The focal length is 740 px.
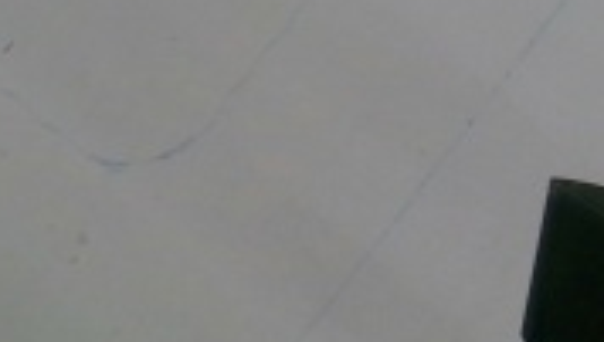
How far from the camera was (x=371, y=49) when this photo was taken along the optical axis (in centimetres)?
27.6

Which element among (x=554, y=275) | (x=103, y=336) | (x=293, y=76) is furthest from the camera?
(x=293, y=76)

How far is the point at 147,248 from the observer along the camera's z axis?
0.835 ft

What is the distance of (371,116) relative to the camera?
0.272 metres

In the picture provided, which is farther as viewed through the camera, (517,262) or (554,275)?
(517,262)

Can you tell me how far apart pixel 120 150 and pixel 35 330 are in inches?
2.77

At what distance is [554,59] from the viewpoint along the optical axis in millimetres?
284

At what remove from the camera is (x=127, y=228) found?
255 millimetres

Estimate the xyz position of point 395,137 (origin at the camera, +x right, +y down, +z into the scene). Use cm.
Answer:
(3.1, -1.2, 27.2)

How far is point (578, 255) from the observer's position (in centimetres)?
9.7

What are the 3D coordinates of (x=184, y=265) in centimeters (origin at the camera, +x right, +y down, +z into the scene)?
(-4.1, 3.3, 25.6)

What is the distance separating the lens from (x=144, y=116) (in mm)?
261

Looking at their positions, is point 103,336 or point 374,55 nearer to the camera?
point 103,336

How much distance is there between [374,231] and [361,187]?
1.6 centimetres

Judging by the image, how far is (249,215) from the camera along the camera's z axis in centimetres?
26.1

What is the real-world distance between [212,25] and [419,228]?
0.102 metres

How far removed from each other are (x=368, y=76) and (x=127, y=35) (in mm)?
88

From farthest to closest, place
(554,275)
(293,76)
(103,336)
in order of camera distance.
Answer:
(293,76) → (103,336) → (554,275)

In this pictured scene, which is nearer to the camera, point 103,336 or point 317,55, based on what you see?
point 103,336

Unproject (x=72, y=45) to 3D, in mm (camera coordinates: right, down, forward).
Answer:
(-84, -46, 261)

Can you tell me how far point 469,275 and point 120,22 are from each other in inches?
5.97

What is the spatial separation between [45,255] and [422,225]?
131 millimetres

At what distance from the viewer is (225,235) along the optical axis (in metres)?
0.259
